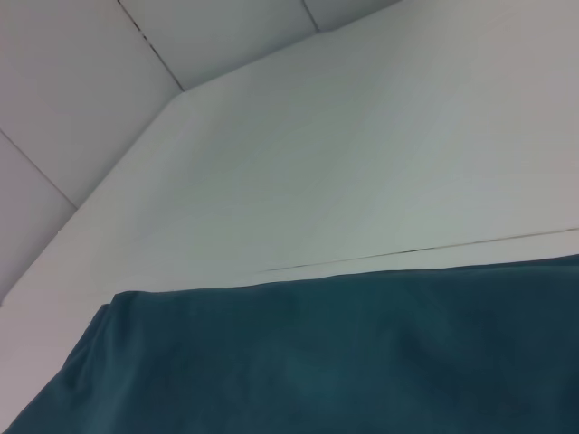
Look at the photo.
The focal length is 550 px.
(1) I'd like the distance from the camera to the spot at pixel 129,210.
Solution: 32.9 inches
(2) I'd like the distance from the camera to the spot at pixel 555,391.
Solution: 11.2 inches
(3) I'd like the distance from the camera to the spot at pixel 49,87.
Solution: 38.6 inches
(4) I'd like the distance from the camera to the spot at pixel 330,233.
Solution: 19.8 inches
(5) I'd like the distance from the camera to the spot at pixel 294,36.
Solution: 39.2 inches
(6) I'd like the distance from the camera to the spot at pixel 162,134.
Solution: 41.0 inches
